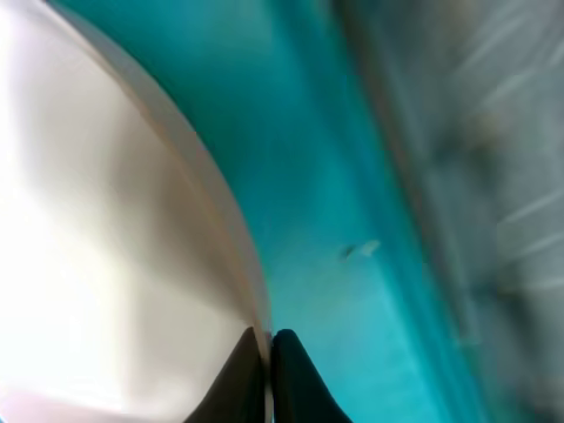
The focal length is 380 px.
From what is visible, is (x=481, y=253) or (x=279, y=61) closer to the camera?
(x=279, y=61)

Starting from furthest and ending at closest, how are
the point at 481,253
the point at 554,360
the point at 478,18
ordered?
the point at 554,360
the point at 481,253
the point at 478,18

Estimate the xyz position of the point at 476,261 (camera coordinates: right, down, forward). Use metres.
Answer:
(0.096, 0.025, 0.191)

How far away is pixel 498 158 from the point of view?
0.174 metres

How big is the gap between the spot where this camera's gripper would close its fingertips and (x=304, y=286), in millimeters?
100

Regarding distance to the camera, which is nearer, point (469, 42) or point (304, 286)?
point (469, 42)

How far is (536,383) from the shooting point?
0.710 ft

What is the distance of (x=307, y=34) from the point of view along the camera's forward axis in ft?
0.514

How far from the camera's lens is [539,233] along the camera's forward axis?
187mm

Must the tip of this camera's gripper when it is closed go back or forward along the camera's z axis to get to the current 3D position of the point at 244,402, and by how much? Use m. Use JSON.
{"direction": "back", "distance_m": 0.034}

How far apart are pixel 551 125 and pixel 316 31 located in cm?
11.1

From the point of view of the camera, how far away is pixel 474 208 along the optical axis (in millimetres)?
182

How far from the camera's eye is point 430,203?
0.181 metres

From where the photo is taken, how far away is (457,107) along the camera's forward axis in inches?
6.57

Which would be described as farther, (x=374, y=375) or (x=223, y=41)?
(x=374, y=375)

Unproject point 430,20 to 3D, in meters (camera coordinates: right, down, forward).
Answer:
(0.060, -0.078, 0.156)

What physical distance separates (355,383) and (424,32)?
0.180 meters

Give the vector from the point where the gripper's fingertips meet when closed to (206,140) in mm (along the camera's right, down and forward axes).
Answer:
(-30, -66, 74)

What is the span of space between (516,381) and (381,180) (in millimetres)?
143

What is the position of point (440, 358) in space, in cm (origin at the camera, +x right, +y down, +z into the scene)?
(8.5, 8.0, 20.9)

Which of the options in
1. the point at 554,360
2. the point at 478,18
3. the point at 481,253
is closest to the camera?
the point at 478,18

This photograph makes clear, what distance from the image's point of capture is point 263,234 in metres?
0.184

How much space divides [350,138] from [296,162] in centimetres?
2.6

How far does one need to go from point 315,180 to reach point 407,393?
0.135 m

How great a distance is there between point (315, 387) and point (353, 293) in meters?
0.134

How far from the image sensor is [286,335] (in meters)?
0.087

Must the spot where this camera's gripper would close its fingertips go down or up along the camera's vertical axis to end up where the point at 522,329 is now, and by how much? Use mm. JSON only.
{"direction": "down", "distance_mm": 28}
